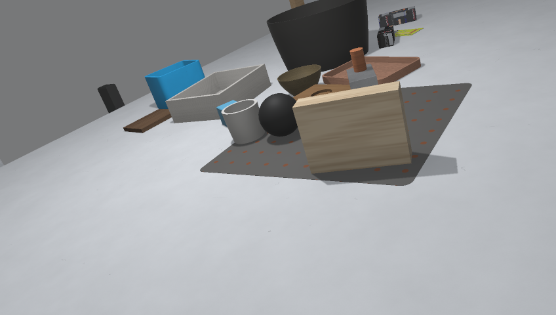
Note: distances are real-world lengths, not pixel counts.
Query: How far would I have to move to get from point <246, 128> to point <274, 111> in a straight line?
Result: 3 in
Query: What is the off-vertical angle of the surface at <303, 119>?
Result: 0°
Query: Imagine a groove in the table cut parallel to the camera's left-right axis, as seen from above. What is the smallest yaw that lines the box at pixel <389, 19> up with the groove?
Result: 16°
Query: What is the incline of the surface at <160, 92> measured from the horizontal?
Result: 89°
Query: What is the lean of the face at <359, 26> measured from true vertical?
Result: 8°
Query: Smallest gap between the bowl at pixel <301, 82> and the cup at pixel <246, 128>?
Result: 4 in
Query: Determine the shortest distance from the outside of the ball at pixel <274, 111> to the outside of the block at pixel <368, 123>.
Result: 4 in
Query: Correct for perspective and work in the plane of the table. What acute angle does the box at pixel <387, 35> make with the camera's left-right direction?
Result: 74°
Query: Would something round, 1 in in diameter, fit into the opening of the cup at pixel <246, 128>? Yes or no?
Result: Yes
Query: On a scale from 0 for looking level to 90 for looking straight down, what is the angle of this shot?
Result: 24°
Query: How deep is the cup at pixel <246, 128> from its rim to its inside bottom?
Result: 2 in
